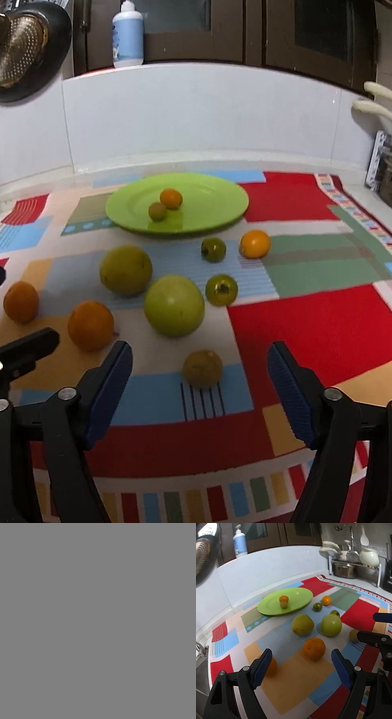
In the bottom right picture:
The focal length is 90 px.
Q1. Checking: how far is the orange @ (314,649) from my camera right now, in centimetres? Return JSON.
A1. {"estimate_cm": 14.8}

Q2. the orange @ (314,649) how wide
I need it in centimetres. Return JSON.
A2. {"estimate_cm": 3.9}

